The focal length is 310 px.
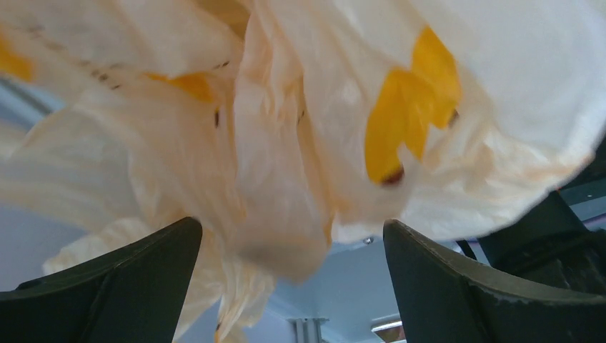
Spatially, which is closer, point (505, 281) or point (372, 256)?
point (505, 281)

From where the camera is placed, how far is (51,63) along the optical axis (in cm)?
13.3

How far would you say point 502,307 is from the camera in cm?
6.1

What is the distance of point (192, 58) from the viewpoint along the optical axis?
140 millimetres

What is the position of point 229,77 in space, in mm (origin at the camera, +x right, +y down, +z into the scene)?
(-38, -47, 149)

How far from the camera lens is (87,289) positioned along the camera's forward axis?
0.231 ft

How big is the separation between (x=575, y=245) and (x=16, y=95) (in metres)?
0.322

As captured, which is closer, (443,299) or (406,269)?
(443,299)

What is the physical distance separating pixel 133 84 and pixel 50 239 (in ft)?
0.433

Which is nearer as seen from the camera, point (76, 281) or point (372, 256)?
point (76, 281)

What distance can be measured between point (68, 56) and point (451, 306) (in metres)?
0.175

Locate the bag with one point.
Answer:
(286, 136)

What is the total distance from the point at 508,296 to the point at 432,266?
31 mm

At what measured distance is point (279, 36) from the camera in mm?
130

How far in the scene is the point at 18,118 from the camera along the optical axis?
0.169 metres

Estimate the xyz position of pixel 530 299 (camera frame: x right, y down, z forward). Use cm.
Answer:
(4.1, 2.3, 5.6)

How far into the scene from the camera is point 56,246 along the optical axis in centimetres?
19.9

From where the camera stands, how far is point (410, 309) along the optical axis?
0.111 m
